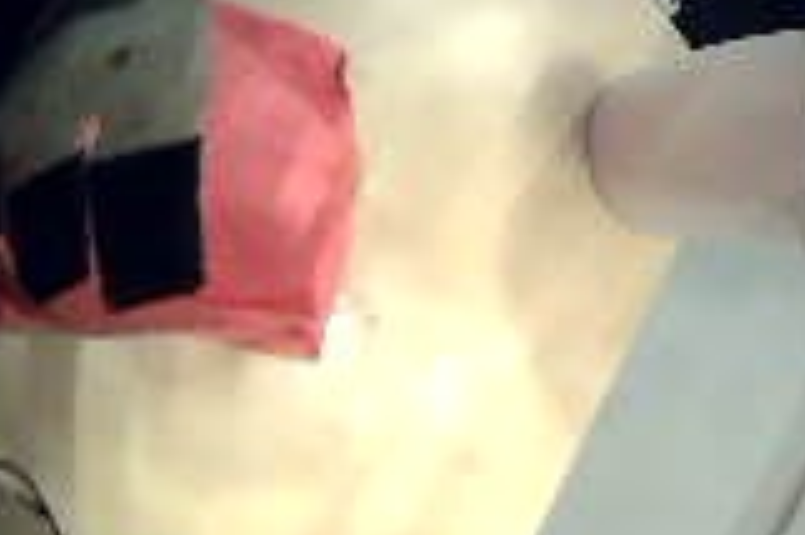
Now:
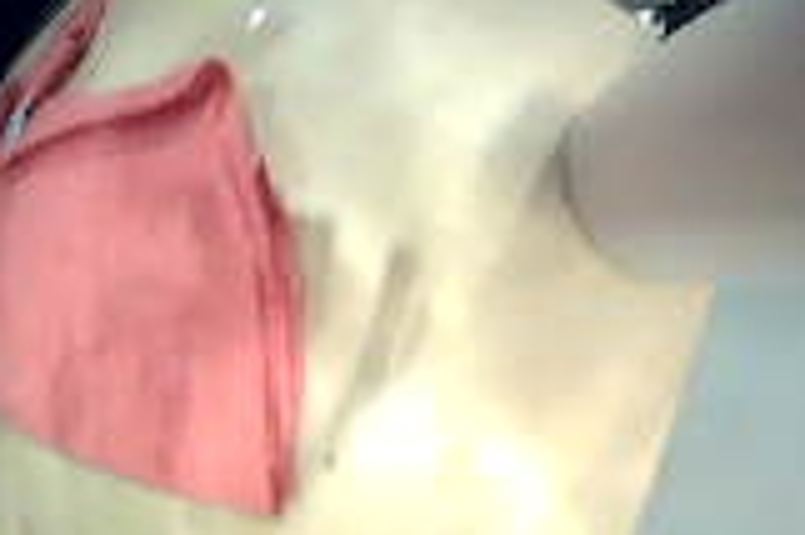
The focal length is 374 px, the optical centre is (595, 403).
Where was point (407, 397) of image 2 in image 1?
[437, 283]
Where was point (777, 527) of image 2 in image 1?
[697, 465]
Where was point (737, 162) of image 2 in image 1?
[721, 159]
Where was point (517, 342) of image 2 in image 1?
[527, 255]
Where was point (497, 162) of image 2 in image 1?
[537, 110]
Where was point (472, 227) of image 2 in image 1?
[510, 158]
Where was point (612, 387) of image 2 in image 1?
[590, 306]
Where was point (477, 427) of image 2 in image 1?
[486, 317]
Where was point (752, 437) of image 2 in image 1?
[686, 385]
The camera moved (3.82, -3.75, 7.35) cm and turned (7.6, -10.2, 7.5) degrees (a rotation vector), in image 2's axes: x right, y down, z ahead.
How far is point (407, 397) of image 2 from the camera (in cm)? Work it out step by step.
Same point in image 1: (437, 283)
Lens distortion: too large to triangulate
Depth ≈ 21.9 cm
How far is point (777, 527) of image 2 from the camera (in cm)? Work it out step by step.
Same point in image 1: (697, 465)
Lens distortion: too large to triangulate
Depth ≈ 65.0 cm
